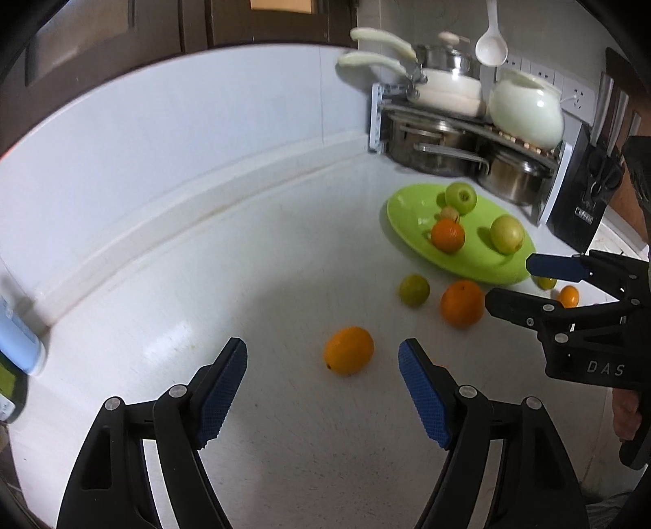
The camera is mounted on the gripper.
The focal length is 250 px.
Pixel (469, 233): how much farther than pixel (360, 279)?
Approximately 47 millimeters.
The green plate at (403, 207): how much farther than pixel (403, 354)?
Approximately 208 millimeters.
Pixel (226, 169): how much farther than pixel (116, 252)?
Approximately 81 millimeters.
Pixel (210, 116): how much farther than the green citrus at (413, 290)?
Approximately 59 millimeters.
